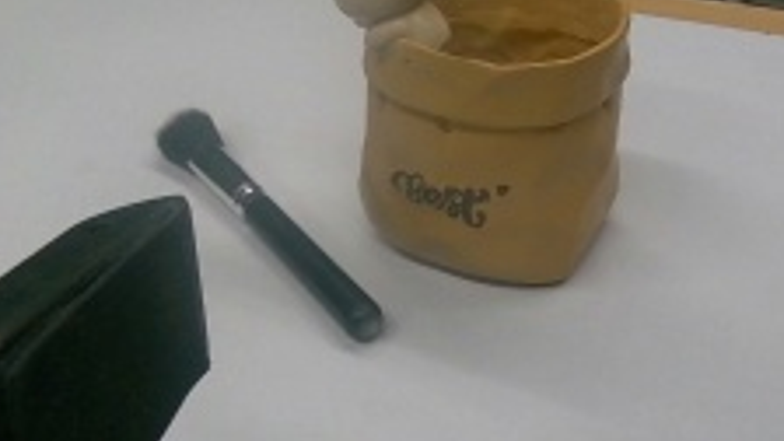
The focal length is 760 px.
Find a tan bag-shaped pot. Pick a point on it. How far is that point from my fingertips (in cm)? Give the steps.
Where the fingertips would meet: at (562, 236), depth ≈ 11.2 cm
Tan bag-shaped pot: at (491, 124), depth ≈ 20.3 cm
Forward = object depth − fingertip depth = 20.3 − 11.2 = 9.1 cm
Right of the fingertips ≈ -1.2 cm
Down from the fingertips ≈ -2.4 cm
Distance = √(forward² + right² + down²) = √(9.1² + (-1.2)² + (-2.4)²) = 9.5 cm
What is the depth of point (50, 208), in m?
0.279
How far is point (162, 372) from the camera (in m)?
0.078
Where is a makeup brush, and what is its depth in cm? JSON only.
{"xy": [190, 148], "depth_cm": 28.9}
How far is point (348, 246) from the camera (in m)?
0.258
